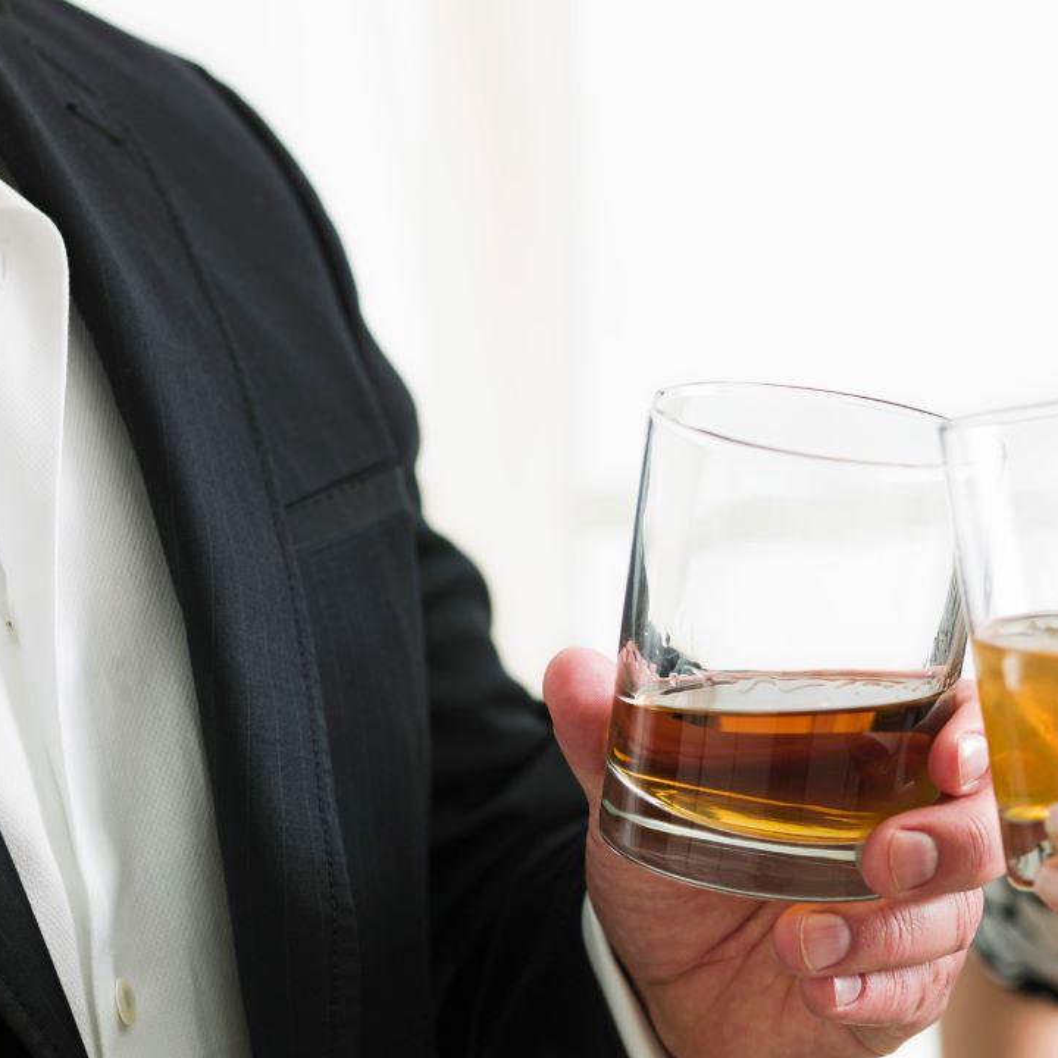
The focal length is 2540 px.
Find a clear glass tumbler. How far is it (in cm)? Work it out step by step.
Position in the image: (781, 638)
Opposite edges: (745, 892), (816, 391)
Size in the image = √((816 - 745)² + (892 - 391)²) = 506 px
Physical size ≈ 9.8 cm
Depth = focal length · physical size / size in the image = 2540 · 9.8 / 506 = 49.2 cm
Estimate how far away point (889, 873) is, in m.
0.493
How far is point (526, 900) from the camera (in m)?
0.673
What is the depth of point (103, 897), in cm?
55.4
